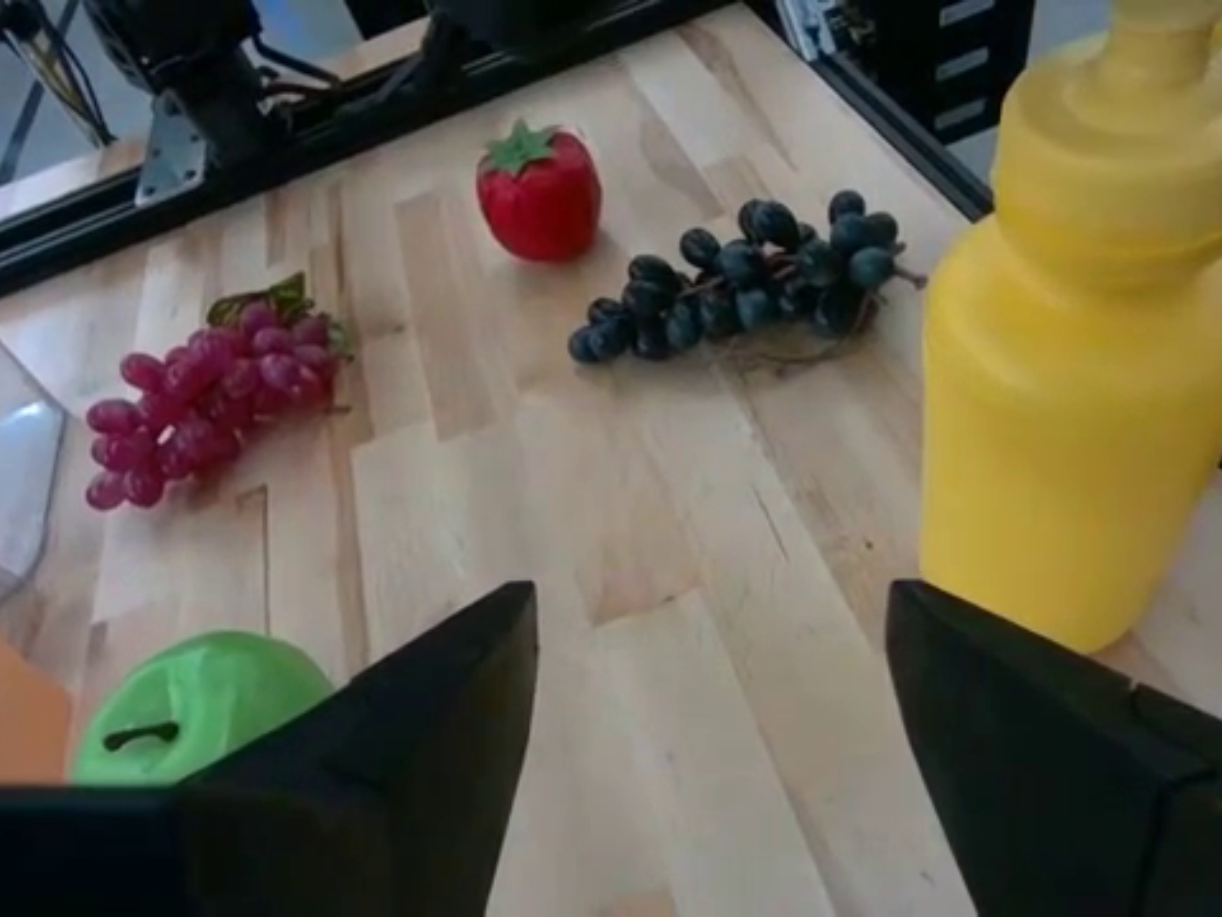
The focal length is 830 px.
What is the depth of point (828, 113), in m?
0.477
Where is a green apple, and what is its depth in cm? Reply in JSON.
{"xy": [235, 678], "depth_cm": 25.5}
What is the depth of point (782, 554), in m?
0.311
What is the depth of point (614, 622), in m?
0.310
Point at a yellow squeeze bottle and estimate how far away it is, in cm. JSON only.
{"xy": [1106, 319], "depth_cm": 16.5}
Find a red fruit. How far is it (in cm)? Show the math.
Location: (535, 179)
Edge pixels: (538, 131), (538, 261)
Span in pixels = 261 − 131 = 130 px
Physical span ≈ 6.4 cm
Depth = focal length × physical span / span in pixels = 830 × 6.4 / 130 = 40.9 cm
